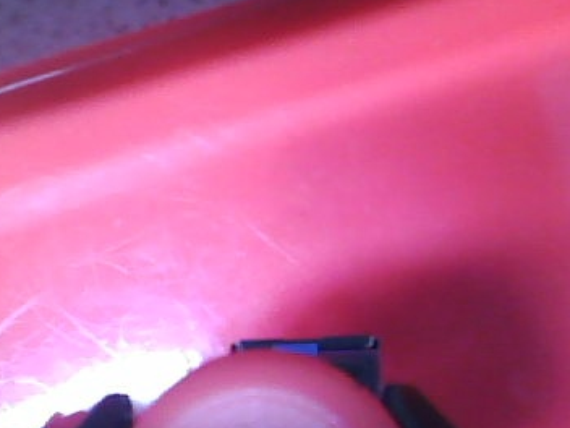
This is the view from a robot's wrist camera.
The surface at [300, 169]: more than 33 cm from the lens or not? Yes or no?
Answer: no
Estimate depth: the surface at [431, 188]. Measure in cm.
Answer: 19.3
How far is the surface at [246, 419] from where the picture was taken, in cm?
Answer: 8.7
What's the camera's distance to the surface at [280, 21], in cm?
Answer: 19.6
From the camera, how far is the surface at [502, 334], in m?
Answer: 0.189
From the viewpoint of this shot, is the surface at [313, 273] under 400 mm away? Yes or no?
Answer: yes
